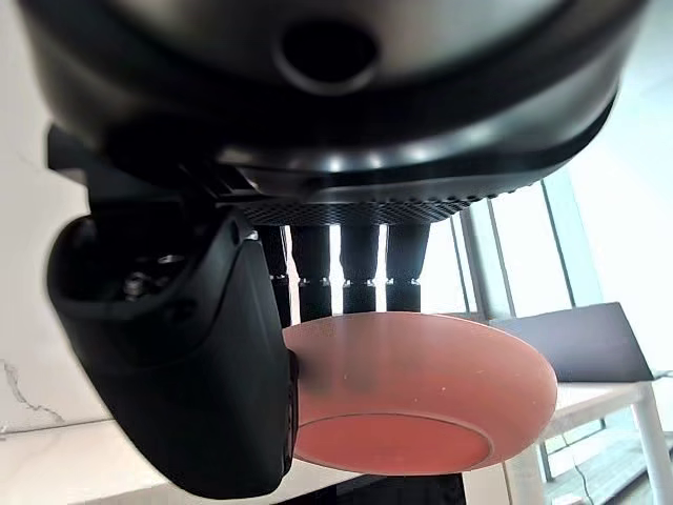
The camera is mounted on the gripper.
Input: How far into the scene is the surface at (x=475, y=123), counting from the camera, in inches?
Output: The camera is 1.9 in from the surface at (x=475, y=123).
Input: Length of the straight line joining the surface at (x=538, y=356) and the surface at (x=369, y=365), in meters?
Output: Best guess: 0.059 m.
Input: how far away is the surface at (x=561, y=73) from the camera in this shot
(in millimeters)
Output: About 43 mm.
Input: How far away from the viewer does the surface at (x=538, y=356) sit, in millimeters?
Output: I'd estimate 107 mm.
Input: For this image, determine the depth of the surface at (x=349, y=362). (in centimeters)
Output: Somewhere near 9.9 cm.
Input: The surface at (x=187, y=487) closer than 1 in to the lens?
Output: no
